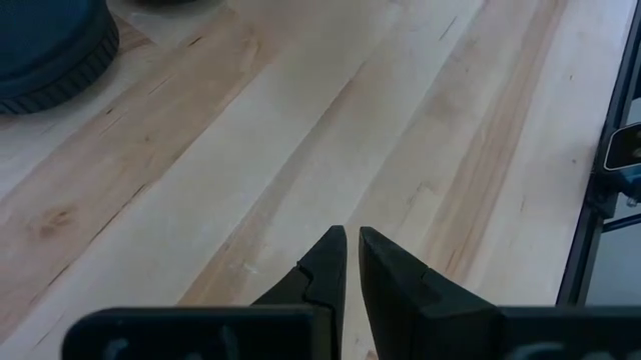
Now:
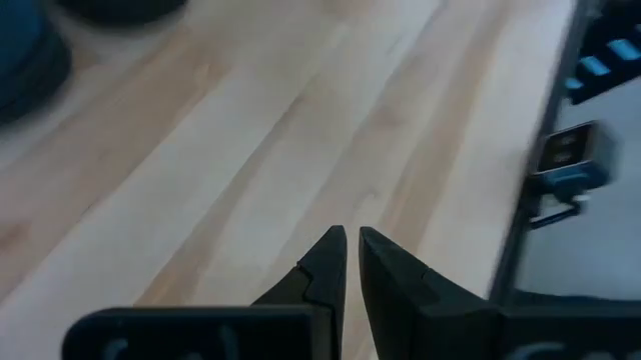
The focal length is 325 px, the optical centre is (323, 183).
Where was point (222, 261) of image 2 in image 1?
[270, 258]
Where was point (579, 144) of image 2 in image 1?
out of view
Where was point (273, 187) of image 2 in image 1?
[323, 179]
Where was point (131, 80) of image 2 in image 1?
[176, 63]
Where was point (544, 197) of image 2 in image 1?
[619, 196]
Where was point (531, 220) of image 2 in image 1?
[604, 222]
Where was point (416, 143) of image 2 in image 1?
[473, 135]
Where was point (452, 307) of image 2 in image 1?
on the gripper
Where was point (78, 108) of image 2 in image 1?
[123, 92]
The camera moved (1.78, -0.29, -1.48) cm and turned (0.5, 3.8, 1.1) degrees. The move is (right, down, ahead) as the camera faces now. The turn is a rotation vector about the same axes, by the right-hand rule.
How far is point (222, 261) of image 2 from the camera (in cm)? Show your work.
In image 1: (270, 258)
Lens distortion: small
With the camera's turn undone = (270, 258) rotated by (-0.5, -3.8, -1.1) degrees = (249, 263)
Parallax in x = 249 - 222 = 27 px
Pixels from centre = 249 - 323 = -74 px
Depth = (focal length × move right - pixels from centre × move ahead) / parallax = (325 × 1.78 - (-74) × (-1.48)) / 27 = (578.5 - 109.52) / 27 = 468.98 / 27 = 17.4 cm
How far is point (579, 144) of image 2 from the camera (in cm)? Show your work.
In image 1: out of view, so can't triangulate
Depth by eye ≈ 23.5 cm
